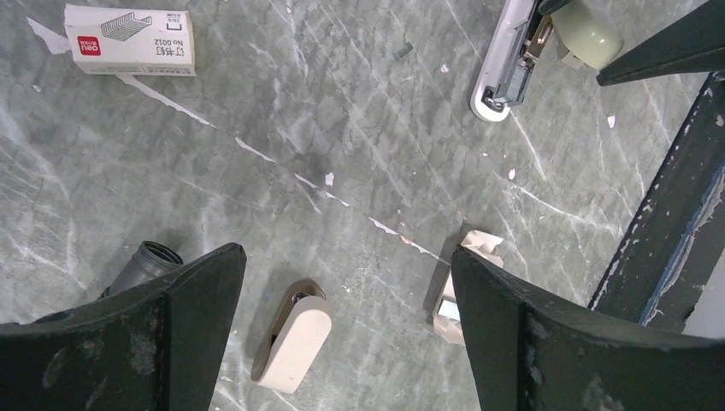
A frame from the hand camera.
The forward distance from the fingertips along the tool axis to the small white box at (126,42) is 0.097 meters.
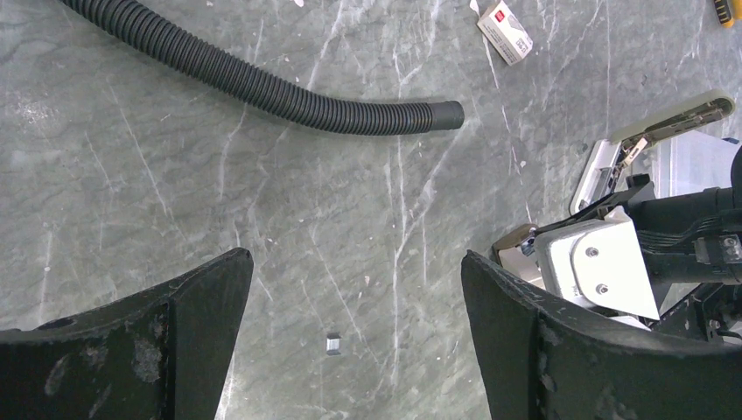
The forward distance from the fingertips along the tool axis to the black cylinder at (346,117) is 0.146 meters.
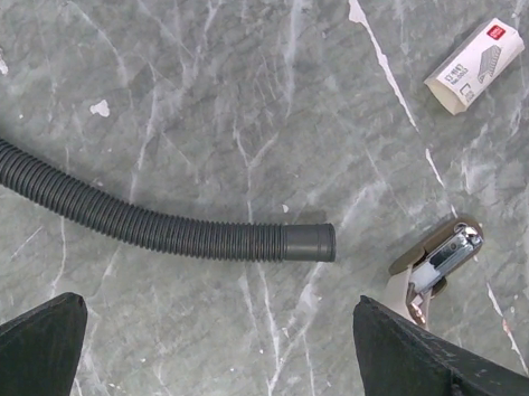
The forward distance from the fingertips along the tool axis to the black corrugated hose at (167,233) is 0.113 meters.
